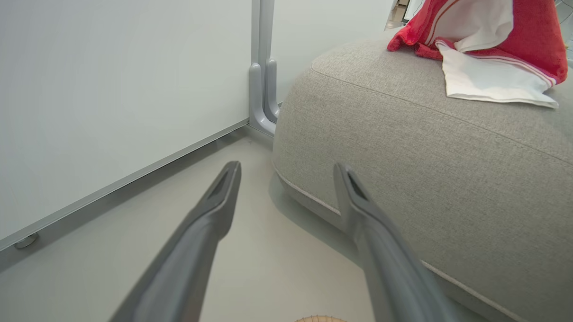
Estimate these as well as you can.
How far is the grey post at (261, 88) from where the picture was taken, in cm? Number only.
65.4
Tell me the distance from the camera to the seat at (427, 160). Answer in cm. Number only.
28.7
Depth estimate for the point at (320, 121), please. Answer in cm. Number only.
35.1
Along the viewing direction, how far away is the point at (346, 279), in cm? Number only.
43.5
